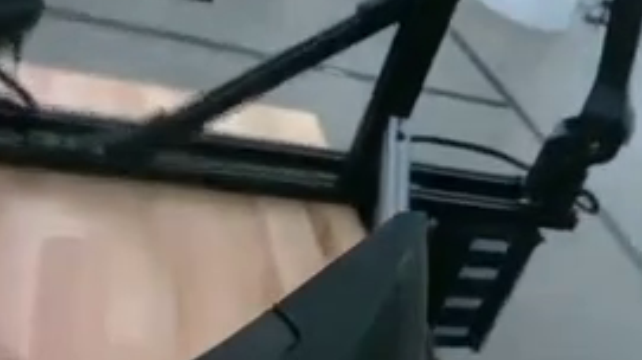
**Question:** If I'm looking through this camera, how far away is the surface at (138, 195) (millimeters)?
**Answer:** 698

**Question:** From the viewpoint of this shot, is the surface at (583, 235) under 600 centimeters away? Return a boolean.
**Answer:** true

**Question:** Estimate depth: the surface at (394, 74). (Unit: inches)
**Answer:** 28

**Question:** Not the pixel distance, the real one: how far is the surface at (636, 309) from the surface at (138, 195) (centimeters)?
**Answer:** 208

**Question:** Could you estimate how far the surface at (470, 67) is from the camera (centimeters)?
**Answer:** 354

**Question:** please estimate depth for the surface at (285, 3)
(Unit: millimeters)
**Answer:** 3452

